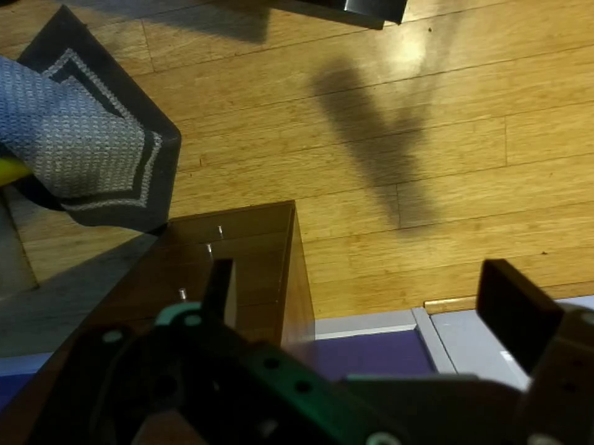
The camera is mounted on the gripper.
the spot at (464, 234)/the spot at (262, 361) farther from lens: The spot at (464, 234)
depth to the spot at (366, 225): 1.3 meters
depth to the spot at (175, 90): 1.3 meters
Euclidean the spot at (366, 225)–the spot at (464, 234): 0.3 meters
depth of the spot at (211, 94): 1.3 meters
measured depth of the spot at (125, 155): 1.2 meters
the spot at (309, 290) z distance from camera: 1.3 meters
